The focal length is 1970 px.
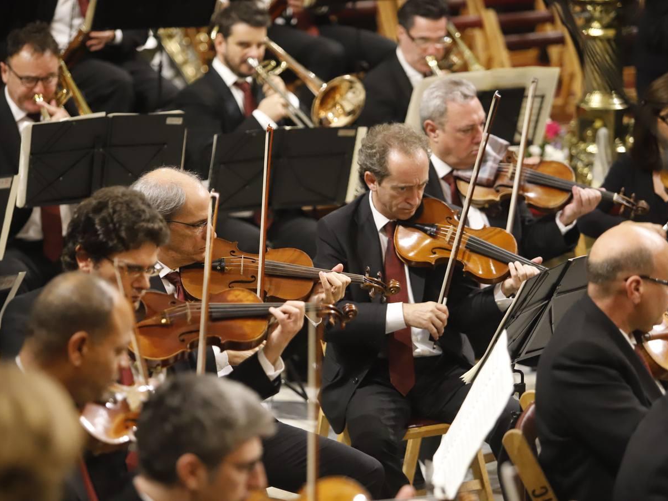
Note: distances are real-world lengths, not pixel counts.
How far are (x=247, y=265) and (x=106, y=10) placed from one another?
4553 millimetres

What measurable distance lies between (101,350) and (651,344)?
2.39m

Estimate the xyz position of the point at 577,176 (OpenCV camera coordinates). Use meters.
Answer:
(1.54, -0.47, 12.46)

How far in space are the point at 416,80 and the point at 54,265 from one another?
3.46 metres

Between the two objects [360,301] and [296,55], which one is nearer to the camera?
[360,301]

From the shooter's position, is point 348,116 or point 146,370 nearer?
point 146,370

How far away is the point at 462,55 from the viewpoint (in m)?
14.8

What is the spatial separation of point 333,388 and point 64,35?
19.4ft

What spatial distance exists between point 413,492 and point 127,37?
31.2 ft

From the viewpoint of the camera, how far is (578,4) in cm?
1253

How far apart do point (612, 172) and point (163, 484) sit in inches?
256

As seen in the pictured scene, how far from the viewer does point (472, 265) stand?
741cm

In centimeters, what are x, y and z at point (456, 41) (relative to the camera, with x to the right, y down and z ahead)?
(89, -152, 1435)

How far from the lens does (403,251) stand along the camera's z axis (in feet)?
24.1

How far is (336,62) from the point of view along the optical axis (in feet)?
45.8

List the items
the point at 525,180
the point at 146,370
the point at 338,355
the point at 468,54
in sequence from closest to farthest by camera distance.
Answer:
the point at 146,370 → the point at 338,355 → the point at 525,180 → the point at 468,54

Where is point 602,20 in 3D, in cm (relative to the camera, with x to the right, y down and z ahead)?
(168, -144, 1231)

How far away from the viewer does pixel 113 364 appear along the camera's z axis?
428cm

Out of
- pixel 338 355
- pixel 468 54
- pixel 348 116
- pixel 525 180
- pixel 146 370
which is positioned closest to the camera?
pixel 146 370

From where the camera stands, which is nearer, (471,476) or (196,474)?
(196,474)

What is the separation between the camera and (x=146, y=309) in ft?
19.1

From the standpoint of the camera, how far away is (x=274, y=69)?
13.8 m

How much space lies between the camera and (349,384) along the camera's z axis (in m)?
7.28
